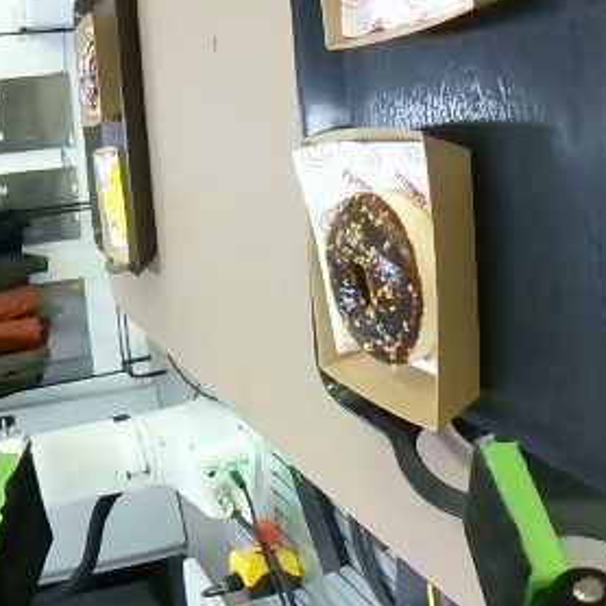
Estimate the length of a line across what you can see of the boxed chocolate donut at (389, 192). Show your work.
Actual size ≈ 15.0 cm
Edges: (380, 131), (396, 414)
Size in pixels = sqrt((396 - 380)^2 + (414 - 131)^2) = 283 px
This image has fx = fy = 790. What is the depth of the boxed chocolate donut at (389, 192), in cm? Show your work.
Distance from the camera = focal length * actual size / size in pixels = 790 * 15.0 / 283 = 41.9 cm
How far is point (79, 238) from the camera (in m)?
4.513
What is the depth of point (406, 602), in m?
0.766
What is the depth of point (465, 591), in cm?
42.3
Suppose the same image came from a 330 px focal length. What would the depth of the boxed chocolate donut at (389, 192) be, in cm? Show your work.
Distance from the camera = focal length * actual size / size in pixels = 330 * 15.0 / 283 = 17.5 cm
